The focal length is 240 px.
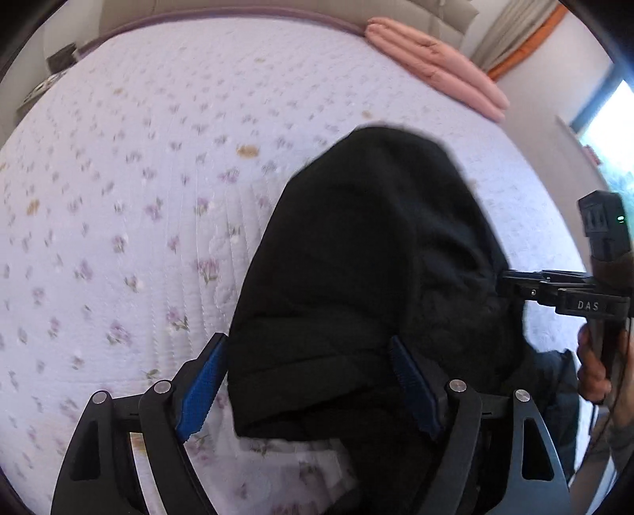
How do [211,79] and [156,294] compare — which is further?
[211,79]

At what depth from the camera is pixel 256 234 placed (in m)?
0.149

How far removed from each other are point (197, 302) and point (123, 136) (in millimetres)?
192

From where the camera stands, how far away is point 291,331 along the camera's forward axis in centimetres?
10.9

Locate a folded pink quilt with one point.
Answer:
(432, 63)

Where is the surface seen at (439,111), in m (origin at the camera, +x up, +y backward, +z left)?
(0.361, -0.411, -0.284)

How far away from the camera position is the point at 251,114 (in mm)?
204

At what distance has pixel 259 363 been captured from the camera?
101 millimetres

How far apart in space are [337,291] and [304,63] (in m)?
0.436

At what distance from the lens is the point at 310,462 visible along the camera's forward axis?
9.8 centimetres

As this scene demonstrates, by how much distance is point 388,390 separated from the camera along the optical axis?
10.2 centimetres

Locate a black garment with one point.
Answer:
(369,246)

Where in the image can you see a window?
(610, 131)

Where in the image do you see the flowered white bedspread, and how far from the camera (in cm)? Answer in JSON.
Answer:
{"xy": [119, 178], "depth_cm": 13.6}

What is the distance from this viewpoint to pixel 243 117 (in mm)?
199

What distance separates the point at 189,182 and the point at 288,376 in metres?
0.145

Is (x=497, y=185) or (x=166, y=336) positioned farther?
(x=497, y=185)

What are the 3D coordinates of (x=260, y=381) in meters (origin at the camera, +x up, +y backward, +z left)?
(-0.047, -0.097, 0.023)

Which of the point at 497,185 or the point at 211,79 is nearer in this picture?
the point at 211,79

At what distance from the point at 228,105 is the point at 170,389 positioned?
10.21 inches

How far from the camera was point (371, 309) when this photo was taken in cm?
11.9
